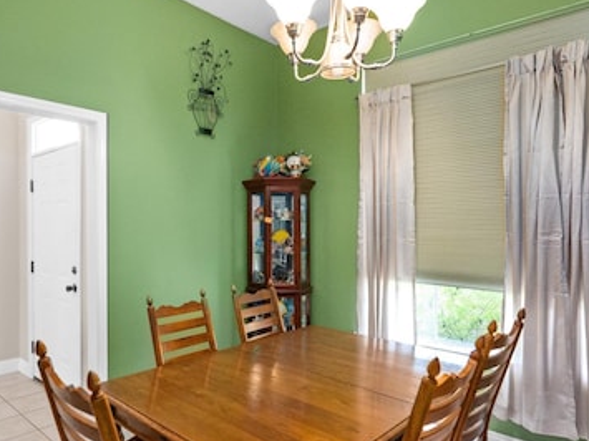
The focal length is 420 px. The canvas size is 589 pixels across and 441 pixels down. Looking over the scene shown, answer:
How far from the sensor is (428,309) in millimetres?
3155

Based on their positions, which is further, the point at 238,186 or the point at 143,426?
the point at 238,186

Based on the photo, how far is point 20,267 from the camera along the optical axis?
380 cm

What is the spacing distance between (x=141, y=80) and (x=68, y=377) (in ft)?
7.78

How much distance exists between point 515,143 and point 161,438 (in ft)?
8.18

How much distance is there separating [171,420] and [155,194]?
185 cm

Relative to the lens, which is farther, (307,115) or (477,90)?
(307,115)

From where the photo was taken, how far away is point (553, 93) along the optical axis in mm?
2608

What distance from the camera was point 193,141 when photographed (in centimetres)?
314

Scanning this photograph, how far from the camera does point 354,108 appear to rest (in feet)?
11.1

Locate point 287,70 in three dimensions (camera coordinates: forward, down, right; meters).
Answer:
(3.83, -1.35, -0.10)

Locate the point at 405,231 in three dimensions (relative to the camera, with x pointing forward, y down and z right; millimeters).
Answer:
(3092, 77, 737)

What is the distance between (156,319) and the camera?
2016 millimetres

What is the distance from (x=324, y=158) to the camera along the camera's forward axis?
3.57m

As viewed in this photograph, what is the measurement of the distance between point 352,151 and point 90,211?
201 centimetres

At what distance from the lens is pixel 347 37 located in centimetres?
186

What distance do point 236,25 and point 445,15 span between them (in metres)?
1.57

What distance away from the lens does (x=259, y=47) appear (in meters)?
3.74

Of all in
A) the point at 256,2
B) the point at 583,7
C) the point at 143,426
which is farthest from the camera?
the point at 256,2

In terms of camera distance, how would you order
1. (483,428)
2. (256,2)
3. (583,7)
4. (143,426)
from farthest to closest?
(256,2)
(583,7)
(483,428)
(143,426)

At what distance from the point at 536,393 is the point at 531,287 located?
605 mm

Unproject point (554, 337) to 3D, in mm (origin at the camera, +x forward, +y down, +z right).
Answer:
(2588, 653, 1407)

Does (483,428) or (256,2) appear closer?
(483,428)
